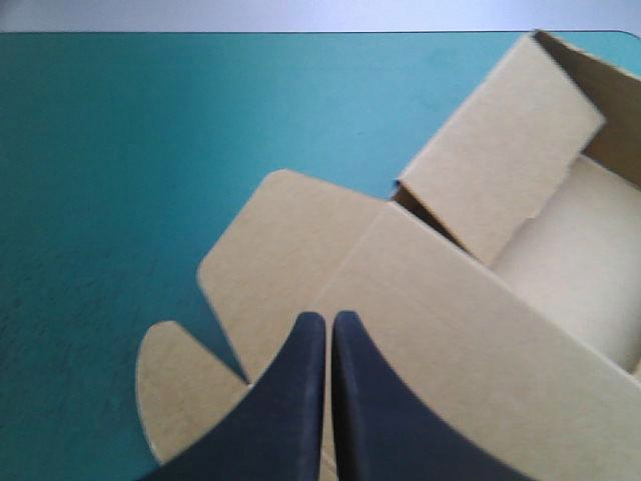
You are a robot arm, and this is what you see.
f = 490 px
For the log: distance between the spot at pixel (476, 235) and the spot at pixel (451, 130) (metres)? The segment joining the spot at pixel (476, 235) and the spot at pixel (451, 130) has a length of 0.082 meters.
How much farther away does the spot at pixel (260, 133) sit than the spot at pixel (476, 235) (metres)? The spot at pixel (260, 133) is farther from the camera than the spot at pixel (476, 235) by 0.158 meters.
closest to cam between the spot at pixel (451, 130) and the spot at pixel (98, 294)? In this photo, of the spot at pixel (451, 130) and the spot at pixel (98, 294), the one closer to the camera is the spot at pixel (451, 130).
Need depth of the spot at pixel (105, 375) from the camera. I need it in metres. The camera depth at the spot at pixel (105, 375) is 0.433 meters.
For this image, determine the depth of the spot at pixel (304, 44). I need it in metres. The photo places the spot at pixel (304, 44) at a depth of 0.579 meters.
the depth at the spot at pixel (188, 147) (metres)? The distance between the camera and the spot at pixel (188, 147) comes out to 0.529 meters.
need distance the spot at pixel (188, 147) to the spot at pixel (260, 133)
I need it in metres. The vector from the spot at pixel (188, 147) to the spot at pixel (260, 133) has a length of 0.078 meters.
